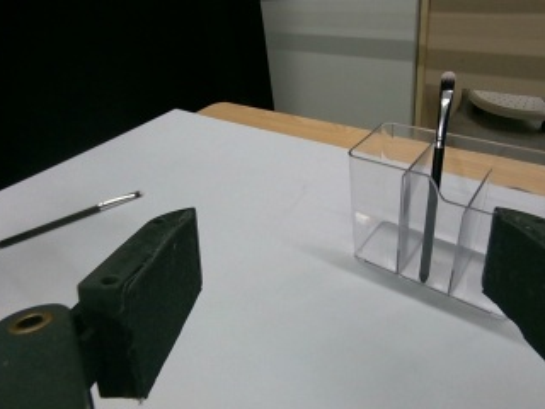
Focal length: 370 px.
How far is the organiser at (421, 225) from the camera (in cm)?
27.3
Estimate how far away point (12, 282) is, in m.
0.34
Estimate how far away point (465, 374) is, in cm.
22.6
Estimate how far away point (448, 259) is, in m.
0.26
